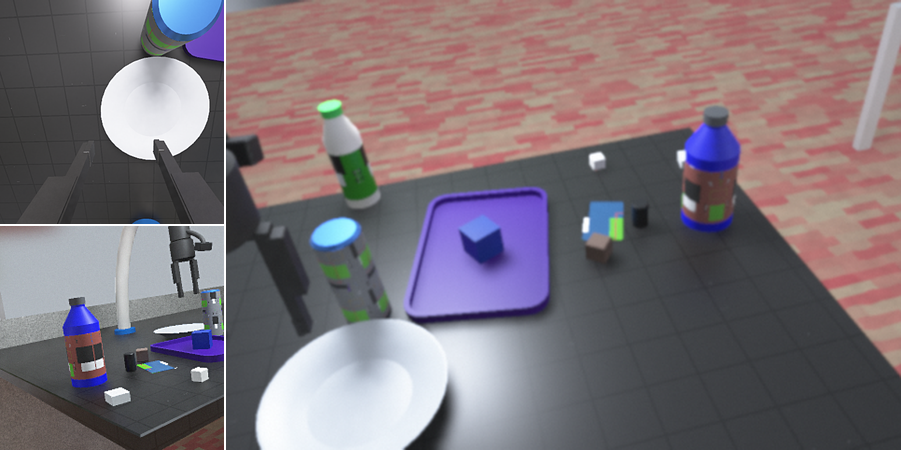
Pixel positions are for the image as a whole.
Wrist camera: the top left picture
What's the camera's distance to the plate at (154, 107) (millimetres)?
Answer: 247
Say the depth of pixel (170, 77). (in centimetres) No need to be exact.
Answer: 22
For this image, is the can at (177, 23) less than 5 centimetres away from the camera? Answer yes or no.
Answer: No
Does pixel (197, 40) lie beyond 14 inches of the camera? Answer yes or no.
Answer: No
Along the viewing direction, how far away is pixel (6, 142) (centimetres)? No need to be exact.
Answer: 32
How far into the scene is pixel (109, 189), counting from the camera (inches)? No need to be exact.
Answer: 13
